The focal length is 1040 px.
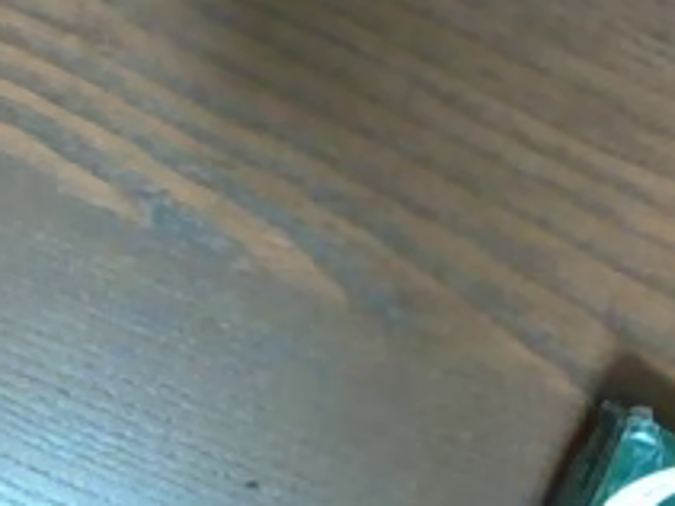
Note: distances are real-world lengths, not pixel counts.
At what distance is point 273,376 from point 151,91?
87 millimetres

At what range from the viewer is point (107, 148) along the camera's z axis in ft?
0.956

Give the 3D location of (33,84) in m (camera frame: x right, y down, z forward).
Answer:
(-0.086, -0.048, 0.289)

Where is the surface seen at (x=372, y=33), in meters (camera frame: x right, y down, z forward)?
(0.010, -0.065, 0.301)

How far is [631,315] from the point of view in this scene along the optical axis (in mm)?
307

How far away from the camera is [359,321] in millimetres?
298

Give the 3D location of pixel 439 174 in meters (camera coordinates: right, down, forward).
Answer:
(0.029, -0.023, 0.302)

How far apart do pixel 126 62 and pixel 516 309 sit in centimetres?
13.2

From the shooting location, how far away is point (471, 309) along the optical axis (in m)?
0.302

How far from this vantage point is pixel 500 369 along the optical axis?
0.302 m

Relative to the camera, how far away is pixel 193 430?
292 mm

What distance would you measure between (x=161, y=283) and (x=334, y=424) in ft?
0.203

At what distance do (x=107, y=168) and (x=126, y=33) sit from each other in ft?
0.128

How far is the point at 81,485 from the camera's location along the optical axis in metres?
0.288

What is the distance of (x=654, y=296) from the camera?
0.308 meters

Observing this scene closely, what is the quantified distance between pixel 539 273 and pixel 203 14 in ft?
0.403

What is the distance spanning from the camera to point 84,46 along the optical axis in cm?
29.1
